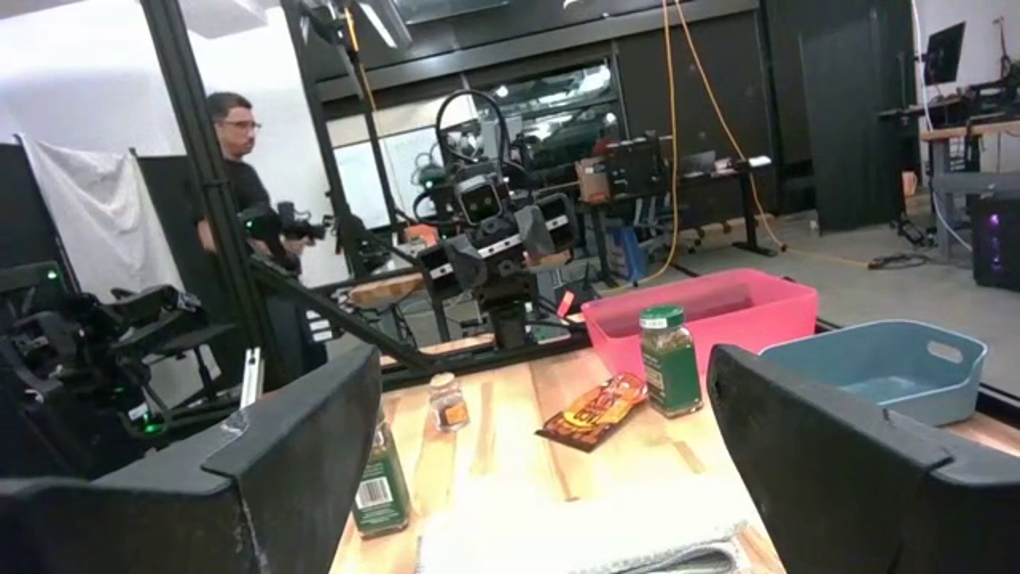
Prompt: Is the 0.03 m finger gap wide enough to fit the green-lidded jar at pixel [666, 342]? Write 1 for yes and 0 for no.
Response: 0

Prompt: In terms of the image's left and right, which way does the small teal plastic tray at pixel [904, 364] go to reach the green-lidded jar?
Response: left

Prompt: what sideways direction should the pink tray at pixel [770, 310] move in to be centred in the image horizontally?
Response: left

